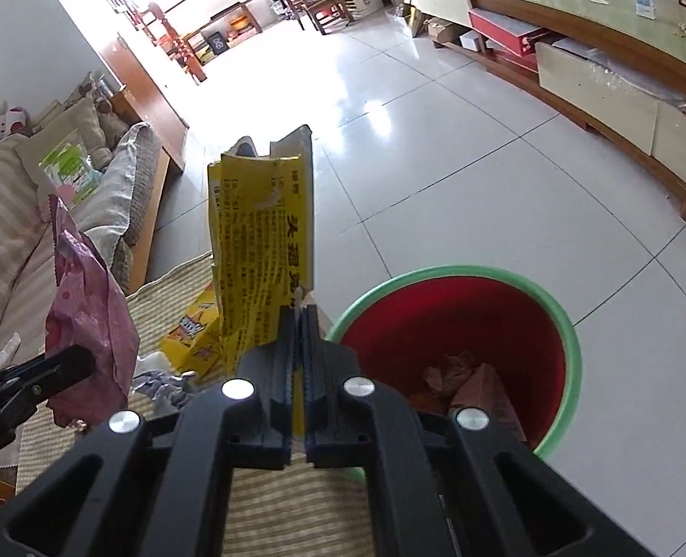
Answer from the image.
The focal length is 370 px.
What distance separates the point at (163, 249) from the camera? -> It's 1.433 meters away.
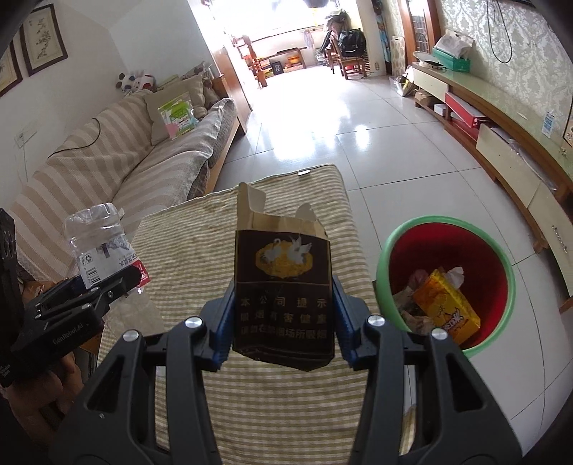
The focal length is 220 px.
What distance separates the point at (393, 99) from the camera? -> It's 1.625 meters away.
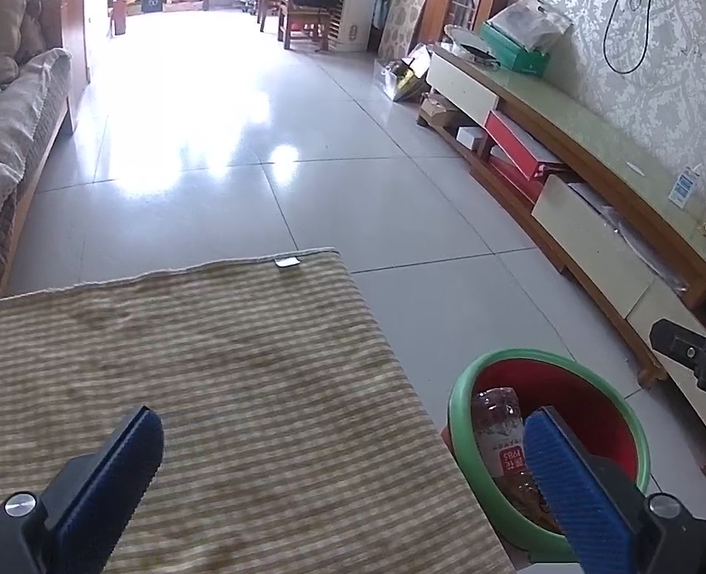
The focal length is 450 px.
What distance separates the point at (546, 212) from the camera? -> It's 1.316 meters away.
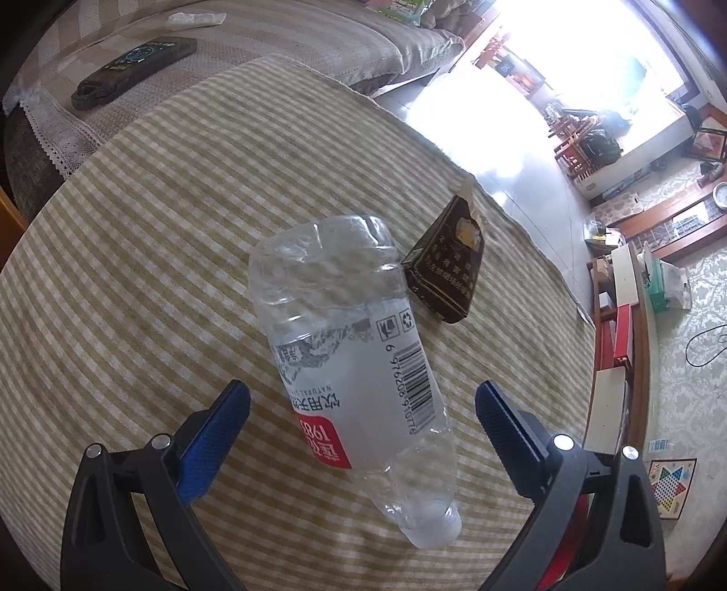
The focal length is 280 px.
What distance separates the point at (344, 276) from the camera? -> It's 0.090 meters away.
